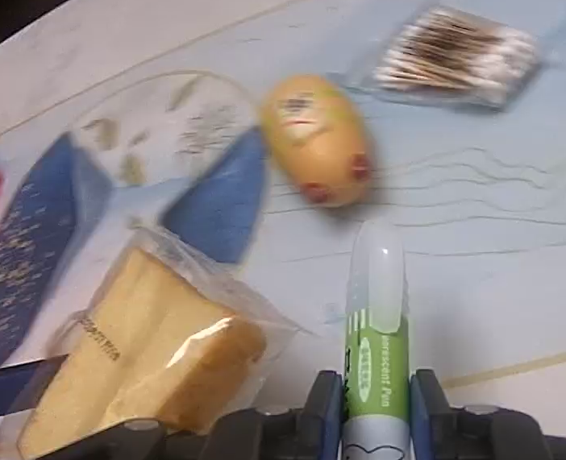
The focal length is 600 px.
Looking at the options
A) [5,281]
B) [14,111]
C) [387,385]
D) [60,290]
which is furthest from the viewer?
[14,111]

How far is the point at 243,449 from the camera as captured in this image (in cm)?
8.5

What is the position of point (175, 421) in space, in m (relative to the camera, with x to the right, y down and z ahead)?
(-0.035, 0.059, 0.179)

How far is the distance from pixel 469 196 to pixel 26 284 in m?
0.30

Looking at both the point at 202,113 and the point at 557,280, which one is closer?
the point at 557,280

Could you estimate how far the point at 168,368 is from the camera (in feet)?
0.60

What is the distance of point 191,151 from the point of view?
0.38 meters

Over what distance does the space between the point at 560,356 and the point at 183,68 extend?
13.04 inches

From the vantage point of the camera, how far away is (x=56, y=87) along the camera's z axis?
20.38 inches

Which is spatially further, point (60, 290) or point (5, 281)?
point (5, 281)

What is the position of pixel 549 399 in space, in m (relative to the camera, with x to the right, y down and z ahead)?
(0.102, 0.067, 0.212)

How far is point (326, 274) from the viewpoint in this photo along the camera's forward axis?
0.29m

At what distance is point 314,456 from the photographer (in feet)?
0.32

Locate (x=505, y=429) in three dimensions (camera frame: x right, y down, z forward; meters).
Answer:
(0.035, 0.032, 0.089)

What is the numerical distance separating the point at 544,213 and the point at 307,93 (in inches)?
4.93

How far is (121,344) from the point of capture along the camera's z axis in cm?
20.0

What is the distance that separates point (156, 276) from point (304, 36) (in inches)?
9.48

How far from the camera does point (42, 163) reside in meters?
0.46

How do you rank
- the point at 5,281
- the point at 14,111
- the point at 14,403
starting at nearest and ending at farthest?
the point at 14,403 → the point at 5,281 → the point at 14,111

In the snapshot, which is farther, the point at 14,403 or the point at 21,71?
the point at 21,71

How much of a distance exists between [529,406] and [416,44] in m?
0.20

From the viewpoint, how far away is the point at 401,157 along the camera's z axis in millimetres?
304

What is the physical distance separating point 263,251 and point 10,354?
0.19m
